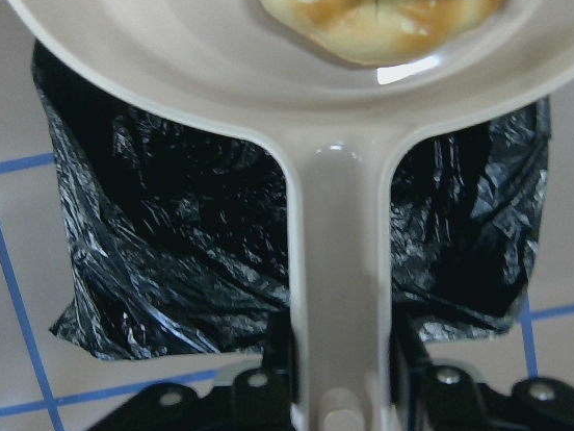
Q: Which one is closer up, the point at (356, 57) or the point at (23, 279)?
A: the point at (356, 57)
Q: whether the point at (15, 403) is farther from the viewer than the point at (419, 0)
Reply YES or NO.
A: YES
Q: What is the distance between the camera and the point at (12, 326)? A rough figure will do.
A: 48 cm
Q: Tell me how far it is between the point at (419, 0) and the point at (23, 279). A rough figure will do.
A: 44 cm
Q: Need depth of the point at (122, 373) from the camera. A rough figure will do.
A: 48 cm
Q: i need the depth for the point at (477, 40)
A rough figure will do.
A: 19 cm
